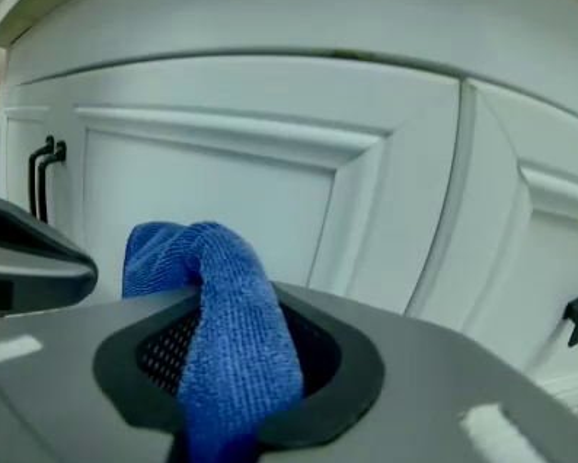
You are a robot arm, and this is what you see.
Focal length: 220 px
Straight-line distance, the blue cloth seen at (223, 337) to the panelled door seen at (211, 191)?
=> 7.6 cm
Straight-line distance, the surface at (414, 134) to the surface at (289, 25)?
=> 7.5 cm
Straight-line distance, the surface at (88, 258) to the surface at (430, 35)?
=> 21.4 cm
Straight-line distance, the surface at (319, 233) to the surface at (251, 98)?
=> 7.2 cm
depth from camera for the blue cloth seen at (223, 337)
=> 6.1 cm
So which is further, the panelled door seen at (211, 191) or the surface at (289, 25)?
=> The panelled door seen at (211, 191)
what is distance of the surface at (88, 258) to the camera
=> 10.1 cm
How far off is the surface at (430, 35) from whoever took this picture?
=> 6.7 cm
